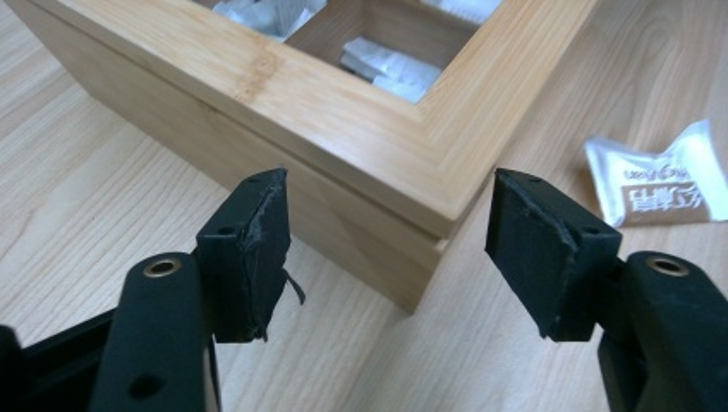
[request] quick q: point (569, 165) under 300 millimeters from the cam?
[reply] Yes
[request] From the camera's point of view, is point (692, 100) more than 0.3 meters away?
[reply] No
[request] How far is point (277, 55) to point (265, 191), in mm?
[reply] About 47 millimeters
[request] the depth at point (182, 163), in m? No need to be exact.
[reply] About 0.20 meters
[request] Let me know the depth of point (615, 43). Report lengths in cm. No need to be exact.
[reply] About 23 centimeters
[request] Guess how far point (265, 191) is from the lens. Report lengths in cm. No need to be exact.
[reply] About 9 centimeters
